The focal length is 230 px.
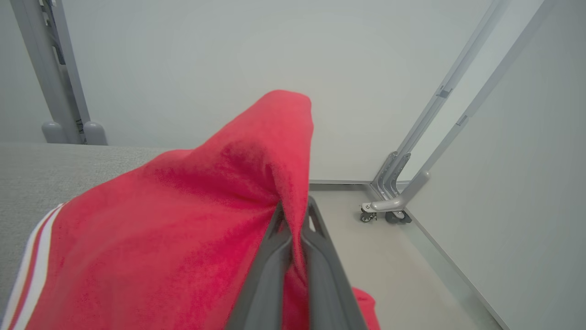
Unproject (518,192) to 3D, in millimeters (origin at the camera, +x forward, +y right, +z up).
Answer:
(499, 528, -22)

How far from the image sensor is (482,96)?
575 millimetres

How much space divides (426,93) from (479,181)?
32.4cm

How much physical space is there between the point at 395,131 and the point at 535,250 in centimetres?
49.7

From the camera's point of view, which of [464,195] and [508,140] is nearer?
[508,140]

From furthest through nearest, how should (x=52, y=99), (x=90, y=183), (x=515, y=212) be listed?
(x=515, y=212), (x=52, y=99), (x=90, y=183)

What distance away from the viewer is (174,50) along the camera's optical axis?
0.465m

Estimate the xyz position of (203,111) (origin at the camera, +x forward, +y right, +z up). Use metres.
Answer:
(0.565, -0.221, 0.181)

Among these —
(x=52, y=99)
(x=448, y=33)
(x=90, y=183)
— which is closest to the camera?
(x=90, y=183)

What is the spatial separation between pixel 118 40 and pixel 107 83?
0.097 metres

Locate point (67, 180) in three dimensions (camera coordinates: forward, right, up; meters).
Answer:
(0.228, -0.234, 0.002)

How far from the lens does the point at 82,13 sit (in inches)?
15.12

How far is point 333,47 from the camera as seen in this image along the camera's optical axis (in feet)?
1.808

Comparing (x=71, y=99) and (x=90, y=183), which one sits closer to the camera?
(x=90, y=183)

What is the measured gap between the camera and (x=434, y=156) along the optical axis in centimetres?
70.3

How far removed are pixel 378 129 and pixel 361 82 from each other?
198 mm

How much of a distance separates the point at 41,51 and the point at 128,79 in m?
0.147

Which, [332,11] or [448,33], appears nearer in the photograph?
[332,11]

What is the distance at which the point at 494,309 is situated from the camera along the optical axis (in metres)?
0.543

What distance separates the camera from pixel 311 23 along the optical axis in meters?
0.506

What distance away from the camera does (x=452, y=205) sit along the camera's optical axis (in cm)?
65.1

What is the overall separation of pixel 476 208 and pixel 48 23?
102.6cm

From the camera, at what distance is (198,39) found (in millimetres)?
465
